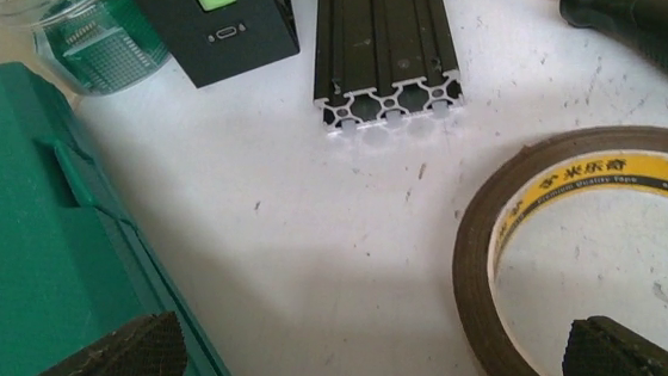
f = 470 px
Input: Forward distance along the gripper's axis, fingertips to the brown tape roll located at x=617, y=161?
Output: About 6 centimetres.
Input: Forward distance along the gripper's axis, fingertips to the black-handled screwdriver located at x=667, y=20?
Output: About 10 centimetres.
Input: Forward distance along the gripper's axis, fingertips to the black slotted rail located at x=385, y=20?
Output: About 15 centimetres.
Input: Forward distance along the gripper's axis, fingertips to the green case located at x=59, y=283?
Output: About 4 centimetres.
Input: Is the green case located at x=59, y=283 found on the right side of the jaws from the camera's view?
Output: No.
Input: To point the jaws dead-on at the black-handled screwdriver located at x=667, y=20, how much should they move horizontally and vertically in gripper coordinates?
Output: 10 centimetres right, 5 centimetres up.
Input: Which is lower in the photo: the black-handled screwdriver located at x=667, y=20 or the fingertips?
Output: The fingertips.
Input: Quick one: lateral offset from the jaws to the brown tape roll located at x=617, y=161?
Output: 8 centimetres right.
